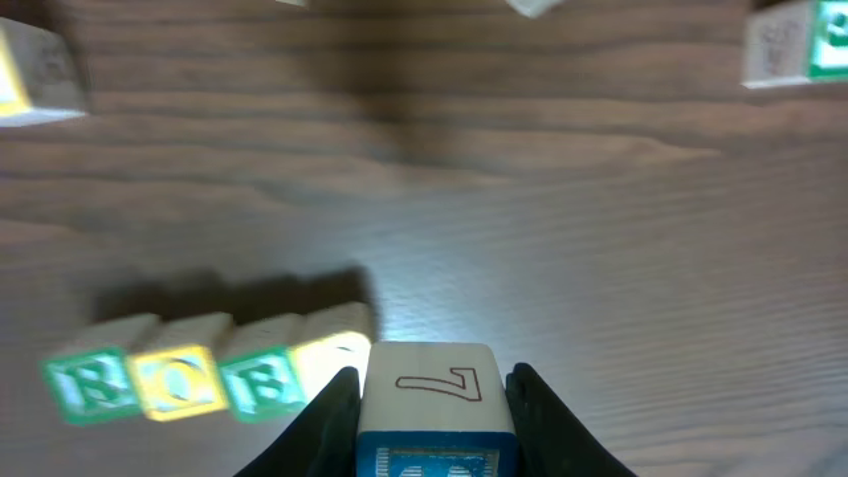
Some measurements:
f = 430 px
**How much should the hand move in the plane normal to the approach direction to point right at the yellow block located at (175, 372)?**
It's 98 millimetres left and 49 millimetres down in the gripper's frame.

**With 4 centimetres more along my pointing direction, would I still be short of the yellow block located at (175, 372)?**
Yes.

